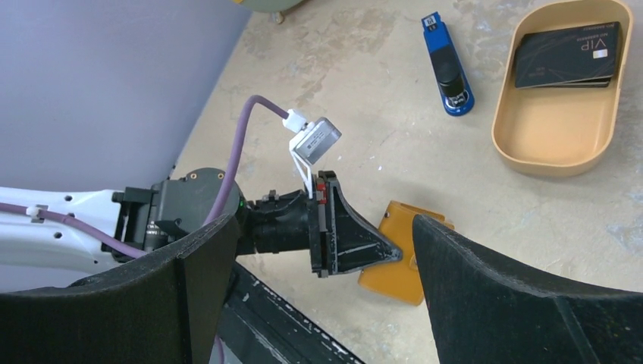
**Say whether the arm needs to shift left or right to align with the oval tray at (558, 145).**
right

**So how far away from us is the oval tray at (558, 145) in this picture, in centimeters?**
34.8 centimetres

